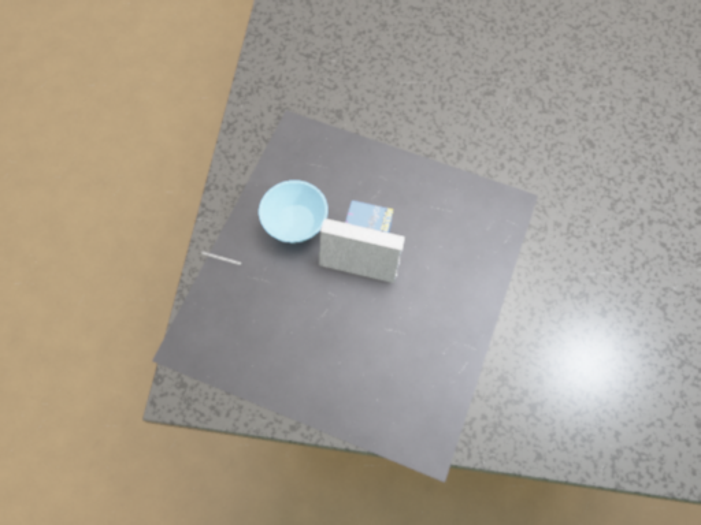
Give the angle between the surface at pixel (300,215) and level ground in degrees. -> 1
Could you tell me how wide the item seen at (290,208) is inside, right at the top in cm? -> 9.9
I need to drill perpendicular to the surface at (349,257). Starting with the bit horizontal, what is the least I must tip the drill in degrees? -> 15
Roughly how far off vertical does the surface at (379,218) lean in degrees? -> 90
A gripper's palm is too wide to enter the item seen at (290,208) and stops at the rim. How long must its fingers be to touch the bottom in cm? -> 3.7
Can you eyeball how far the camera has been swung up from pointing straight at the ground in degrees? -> 23
